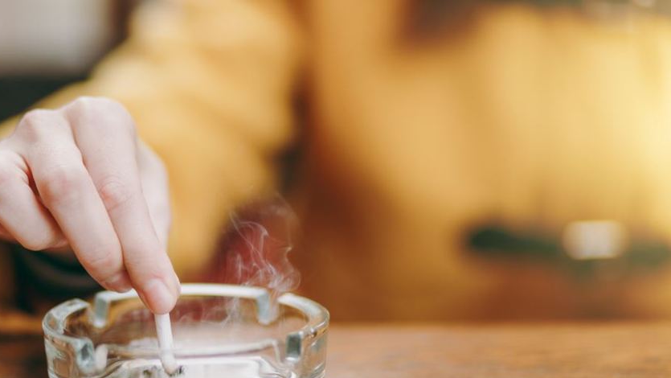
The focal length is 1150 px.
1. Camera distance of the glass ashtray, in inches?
15.3
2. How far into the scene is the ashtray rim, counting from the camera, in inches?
19.9
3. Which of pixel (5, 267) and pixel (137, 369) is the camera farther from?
pixel (5, 267)
